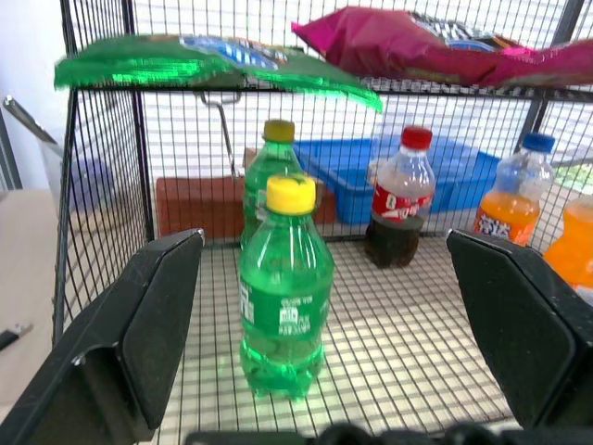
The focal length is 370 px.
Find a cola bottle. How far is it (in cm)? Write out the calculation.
Pixel: (404, 187)
Edge pixels: (390, 265), (416, 126)
Apparent size = √((416 - 390)² + (265 - 126)²) = 141 px
Physical size ≈ 15.5 cm
Depth = focal length × physical size / apparent size = 370 × 15.5 / 141 = 40.7 cm
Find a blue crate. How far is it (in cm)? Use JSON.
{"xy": [454, 195], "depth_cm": 54.3}
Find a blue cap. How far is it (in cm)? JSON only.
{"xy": [538, 143], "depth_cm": 38.5}
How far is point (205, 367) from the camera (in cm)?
28.8
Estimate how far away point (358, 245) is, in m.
0.469
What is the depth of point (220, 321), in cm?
33.4
